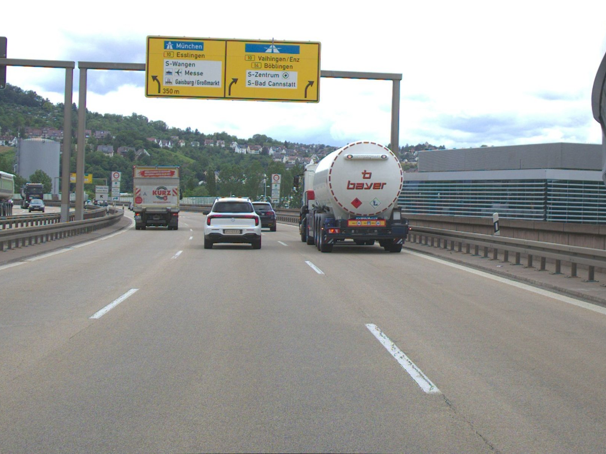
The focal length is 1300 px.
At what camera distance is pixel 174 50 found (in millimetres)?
59281

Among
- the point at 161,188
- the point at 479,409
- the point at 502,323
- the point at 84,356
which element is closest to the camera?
the point at 479,409

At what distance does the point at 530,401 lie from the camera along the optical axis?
1028cm

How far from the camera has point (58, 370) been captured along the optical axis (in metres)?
11.8

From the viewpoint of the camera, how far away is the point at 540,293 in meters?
22.5

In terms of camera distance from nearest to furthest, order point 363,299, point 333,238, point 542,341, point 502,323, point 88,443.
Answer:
1. point 88,443
2. point 542,341
3. point 502,323
4. point 363,299
5. point 333,238

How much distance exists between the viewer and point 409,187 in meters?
38.2

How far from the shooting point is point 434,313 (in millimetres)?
18304

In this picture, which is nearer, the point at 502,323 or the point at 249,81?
the point at 502,323

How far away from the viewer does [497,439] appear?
339 inches

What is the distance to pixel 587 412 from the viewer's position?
9.72 m

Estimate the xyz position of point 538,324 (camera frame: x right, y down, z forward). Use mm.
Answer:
(3040, 1250, 16813)

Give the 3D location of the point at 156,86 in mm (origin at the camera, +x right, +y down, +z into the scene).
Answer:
(-6633, -6338, 58877)

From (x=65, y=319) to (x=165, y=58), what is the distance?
43456 millimetres

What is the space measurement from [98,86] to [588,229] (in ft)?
115

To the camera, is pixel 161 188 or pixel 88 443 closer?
pixel 88 443

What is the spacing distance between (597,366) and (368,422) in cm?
400

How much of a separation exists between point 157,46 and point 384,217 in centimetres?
2657

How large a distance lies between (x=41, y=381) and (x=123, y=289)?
38.4ft

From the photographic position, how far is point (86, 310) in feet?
59.9

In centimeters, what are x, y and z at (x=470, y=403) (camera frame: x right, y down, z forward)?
(130, 137, 1016)

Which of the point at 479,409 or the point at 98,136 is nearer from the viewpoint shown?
the point at 479,409

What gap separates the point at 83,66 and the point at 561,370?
49.4 metres
